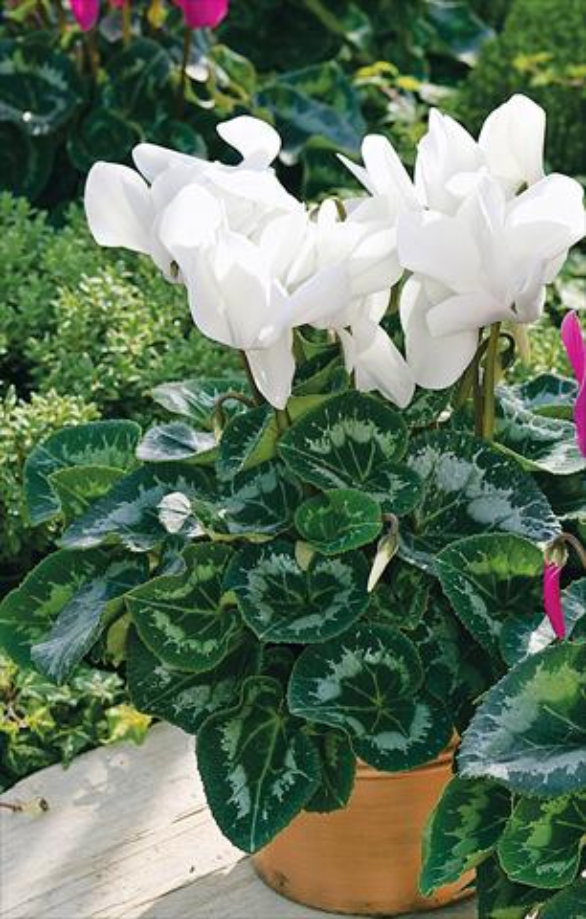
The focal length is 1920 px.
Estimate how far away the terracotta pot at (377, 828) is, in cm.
200.2
